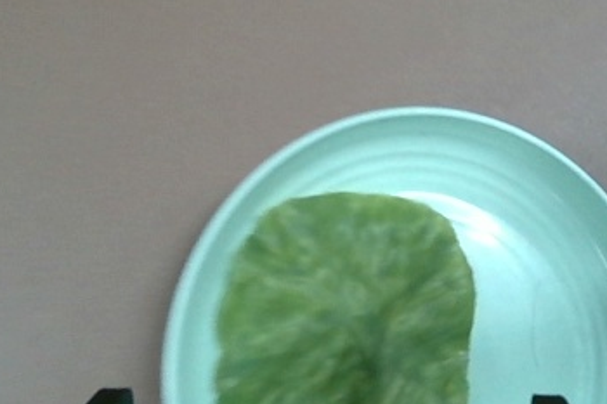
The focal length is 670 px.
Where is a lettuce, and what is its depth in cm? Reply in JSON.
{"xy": [344, 325], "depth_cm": 25.7}
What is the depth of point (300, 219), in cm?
26.0
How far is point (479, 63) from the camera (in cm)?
30.8
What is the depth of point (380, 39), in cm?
30.0
